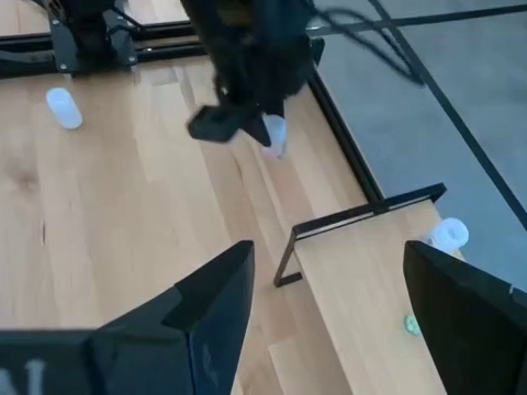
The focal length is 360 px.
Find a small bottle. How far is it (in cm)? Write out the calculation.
Location: (58, 98)
Edge pixels: (53, 88), (75, 128)
Span in the image = sqrt((75 - 53)^2 + (128 - 88)^2) = 46 px
Actual span ≈ 6.7 cm
Distance from the camera = focal length * actual span / span in the image = 360 * 6.7 / 46 = 52.4 cm
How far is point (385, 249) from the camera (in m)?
0.416
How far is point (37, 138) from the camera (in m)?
0.544
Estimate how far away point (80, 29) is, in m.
0.561
